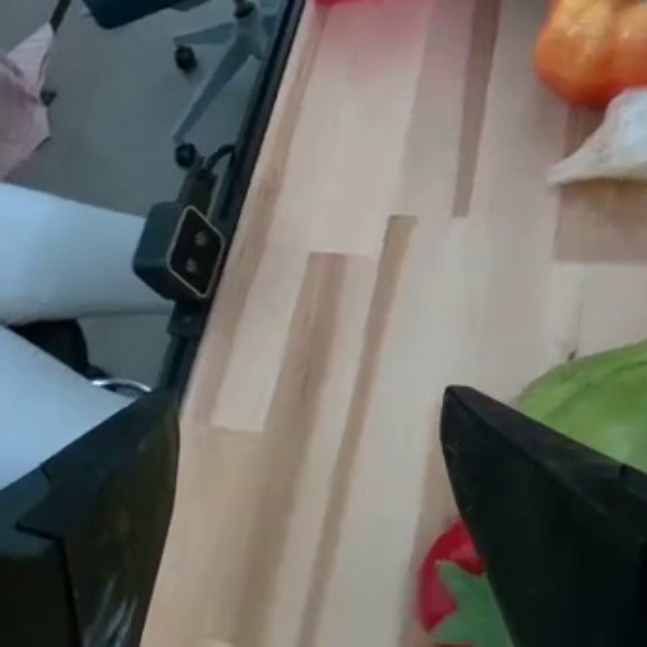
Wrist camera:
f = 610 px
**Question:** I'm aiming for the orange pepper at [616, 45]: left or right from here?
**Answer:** Right for the orange pepper at [616, 45].

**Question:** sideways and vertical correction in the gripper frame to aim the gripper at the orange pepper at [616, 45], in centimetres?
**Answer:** Go 15.7 cm to the right and 7.4 cm up.

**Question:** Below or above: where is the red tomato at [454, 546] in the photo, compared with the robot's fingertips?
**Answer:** The red tomato at [454, 546] appears below the robot's fingertips in the photo.

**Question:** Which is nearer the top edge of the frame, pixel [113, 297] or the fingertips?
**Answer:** Pixel [113, 297] is closer to the top edge than the fingertips.

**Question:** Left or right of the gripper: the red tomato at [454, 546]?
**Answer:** Right, judging by the image.

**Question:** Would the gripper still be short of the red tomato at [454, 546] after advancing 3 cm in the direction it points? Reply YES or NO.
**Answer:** YES.

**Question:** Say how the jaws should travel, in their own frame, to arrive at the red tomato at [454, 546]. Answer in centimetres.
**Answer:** The TCP reaches the red tomato at [454, 546] after a tool-frame translation of 6.2 cm to the right, 10.1 cm down and 8.0 cm forward.

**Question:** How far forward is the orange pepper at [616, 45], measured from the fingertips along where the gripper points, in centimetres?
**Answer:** Estimated 21.0 cm.

